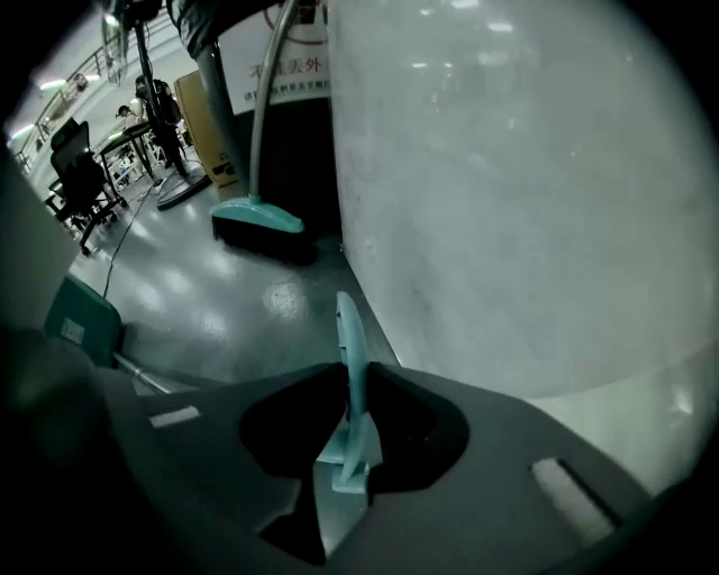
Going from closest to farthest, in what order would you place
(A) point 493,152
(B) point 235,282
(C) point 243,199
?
(A) point 493,152
(C) point 243,199
(B) point 235,282

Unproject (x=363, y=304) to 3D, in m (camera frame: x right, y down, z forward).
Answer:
(0.004, 0.032, 0.255)

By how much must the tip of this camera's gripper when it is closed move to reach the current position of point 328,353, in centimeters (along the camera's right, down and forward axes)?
(-3.6, 4.1, 11.0)

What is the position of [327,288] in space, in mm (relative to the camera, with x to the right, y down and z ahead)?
(-53, 7, 268)

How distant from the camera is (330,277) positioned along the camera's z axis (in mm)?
278

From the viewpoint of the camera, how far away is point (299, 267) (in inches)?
11.29

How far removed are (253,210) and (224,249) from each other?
5.84 inches

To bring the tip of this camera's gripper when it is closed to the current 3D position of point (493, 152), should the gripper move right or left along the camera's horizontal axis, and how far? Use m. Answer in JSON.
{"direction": "right", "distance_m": 0.058}

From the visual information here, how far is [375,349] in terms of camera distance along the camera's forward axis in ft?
0.719

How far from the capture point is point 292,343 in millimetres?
223

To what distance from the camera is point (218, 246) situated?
314 mm

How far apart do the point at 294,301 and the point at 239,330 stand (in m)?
0.100

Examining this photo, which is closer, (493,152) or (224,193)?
(493,152)

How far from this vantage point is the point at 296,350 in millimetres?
217

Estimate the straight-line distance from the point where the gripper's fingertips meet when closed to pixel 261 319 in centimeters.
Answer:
19.7

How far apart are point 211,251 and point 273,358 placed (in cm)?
29.9

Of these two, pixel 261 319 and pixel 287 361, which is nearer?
pixel 287 361

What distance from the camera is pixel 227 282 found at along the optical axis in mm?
270

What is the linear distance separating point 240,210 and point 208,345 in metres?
0.229

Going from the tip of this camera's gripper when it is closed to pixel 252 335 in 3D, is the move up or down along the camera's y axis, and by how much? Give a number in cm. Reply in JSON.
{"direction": "down", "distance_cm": 2.5}

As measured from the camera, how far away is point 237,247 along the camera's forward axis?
1.013 feet

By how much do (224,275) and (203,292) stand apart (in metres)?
0.053

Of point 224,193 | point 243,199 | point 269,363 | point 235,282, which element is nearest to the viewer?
point 269,363

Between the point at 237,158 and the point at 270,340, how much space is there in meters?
0.293

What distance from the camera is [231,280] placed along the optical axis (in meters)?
0.272

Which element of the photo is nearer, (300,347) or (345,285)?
(300,347)

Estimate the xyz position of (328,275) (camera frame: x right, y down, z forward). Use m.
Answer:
(-0.054, -0.013, 0.280)
